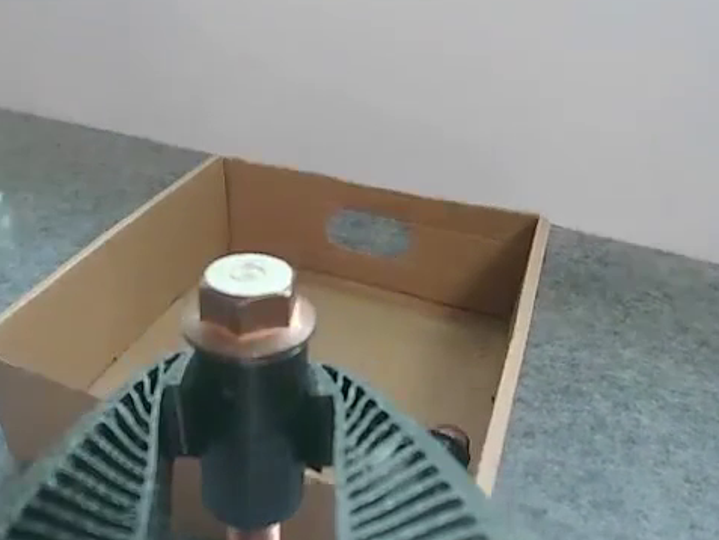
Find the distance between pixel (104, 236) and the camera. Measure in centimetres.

Around 31.2 centimetres.

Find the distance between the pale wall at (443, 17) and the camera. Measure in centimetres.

Around 43.3 centimetres.

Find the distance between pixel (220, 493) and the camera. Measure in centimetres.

Around 11.8 centimetres.

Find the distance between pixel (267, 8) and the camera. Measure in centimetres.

Around 47.7 centimetres.

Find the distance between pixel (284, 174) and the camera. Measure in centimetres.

Around 38.9 centimetres.

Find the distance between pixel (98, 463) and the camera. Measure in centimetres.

Around 9.2 centimetres.

